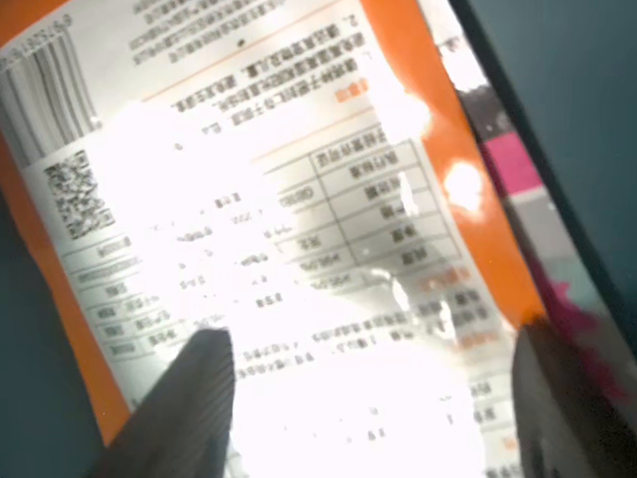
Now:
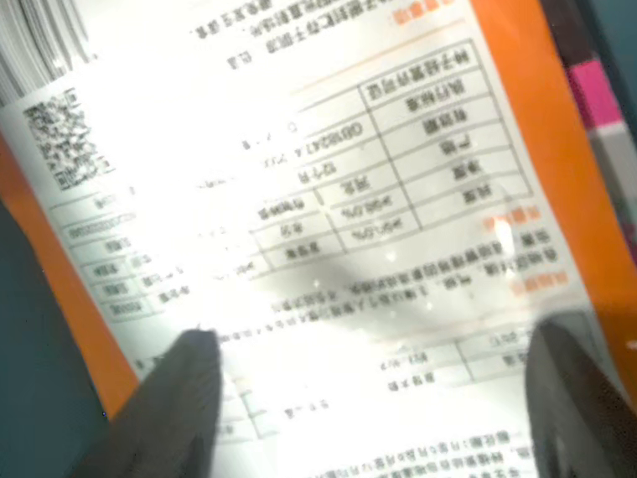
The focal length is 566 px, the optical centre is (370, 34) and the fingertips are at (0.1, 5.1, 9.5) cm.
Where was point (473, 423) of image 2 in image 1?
out of view
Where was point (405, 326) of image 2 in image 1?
[359, 377]
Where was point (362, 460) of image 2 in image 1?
out of view
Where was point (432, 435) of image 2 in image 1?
out of view
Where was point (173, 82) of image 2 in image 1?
[160, 148]
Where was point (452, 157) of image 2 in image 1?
[390, 221]
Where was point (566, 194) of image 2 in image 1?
[488, 257]
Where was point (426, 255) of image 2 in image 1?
[373, 309]
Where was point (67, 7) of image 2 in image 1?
[78, 83]
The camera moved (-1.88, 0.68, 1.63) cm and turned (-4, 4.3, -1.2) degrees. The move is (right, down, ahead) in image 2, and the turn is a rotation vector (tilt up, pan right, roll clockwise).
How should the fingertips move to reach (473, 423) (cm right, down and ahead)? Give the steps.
Match in image 1: out of view, so can't triangulate
Estimated depth ≈ 9.5 cm
Right of the camera ≈ 1.7 cm
Down from the camera ≈ 6.1 cm
Offset = (right, down, depth) − fingertips = (1.7, 6.1, 9.5) − (0.1, 5.1, 9.5) = (1.6, 1.0, 0.0) cm
Between the fingers? yes
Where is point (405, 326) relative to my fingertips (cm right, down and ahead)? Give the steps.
Match in image 1: (359, 377)
Lens distortion: small
Without the rotation = (359, 377) rotated by (4, -4.3, 1.2) degrees = (311, 326)
Shift in x = 311 − 405 = -94 px
Pixels from centre = 311 − 370 = -59 px
Depth = (focal length × move right − pixels from centre × move ahead) / shift = (566 × (-1.88) − (-59) × 1.63) / (-94) = (-1064.08 − (-96.17)) / (-94) = -967.91 / (-94) = 10.3 cm
Right of the camera ≈ 0.6 cm
Down from the camera ≈ 5.0 cm
Offset = (right, down, depth) − fingertips = (0.6, 5.0, 10.3) − (0.1, 5.1, 9.5) = (0.5, -0.1, 0.8) cm
Between the fingers? maybe
